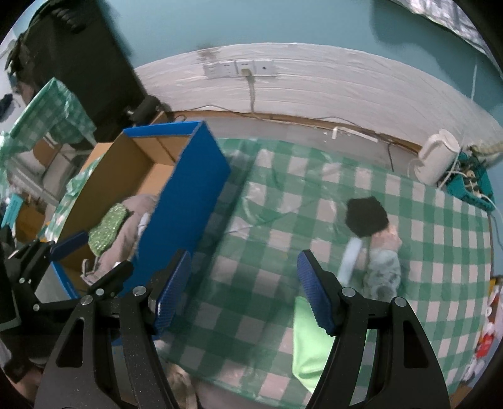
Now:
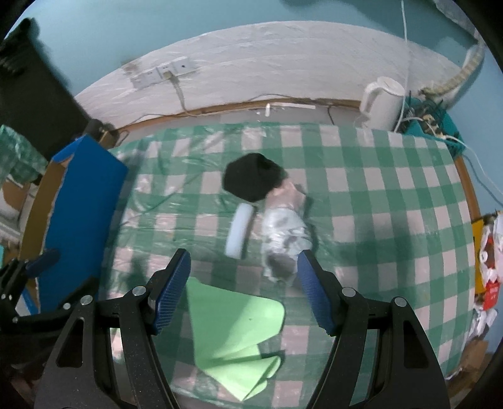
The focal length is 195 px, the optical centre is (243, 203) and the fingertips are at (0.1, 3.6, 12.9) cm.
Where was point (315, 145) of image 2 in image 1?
[407, 197]
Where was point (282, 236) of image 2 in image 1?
[390, 273]
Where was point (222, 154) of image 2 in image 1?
[337, 186]
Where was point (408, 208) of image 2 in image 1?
[454, 262]
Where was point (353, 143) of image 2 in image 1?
[431, 202]
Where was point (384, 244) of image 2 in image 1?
[436, 287]
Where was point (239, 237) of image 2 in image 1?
[349, 267]
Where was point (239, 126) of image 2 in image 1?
[354, 163]
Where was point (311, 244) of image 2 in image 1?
[400, 281]
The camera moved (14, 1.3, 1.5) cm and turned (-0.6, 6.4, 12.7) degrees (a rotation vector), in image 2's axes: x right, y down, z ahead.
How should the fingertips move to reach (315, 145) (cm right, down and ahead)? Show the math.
Match in image 1: (407, 197)
Lens distortion: too large to triangulate
Depth ≈ 25.8 cm
Right of the camera ≈ 10.4 cm
Down from the camera ≈ -8.4 cm
Offset = (right, down, depth) − fingertips = (10.4, -8.4, 25.8) − (0.1, 3.6, 12.9) = (10.3, -12.0, 12.9) cm
Between the fingers? no
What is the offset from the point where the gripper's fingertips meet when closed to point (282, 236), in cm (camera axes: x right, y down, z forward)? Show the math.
Match in image 1: (390, 273)
Lens distortion: too large to triangulate
Depth ≈ 18.9 cm
Right of the camera ≈ 3.9 cm
Down from the camera ≈ 3.3 cm
Offset = (right, down, depth) − fingertips = (3.9, 3.3, 18.9) − (0.1, 3.6, 12.9) = (3.8, -0.3, 6.0) cm
Between the fingers? no
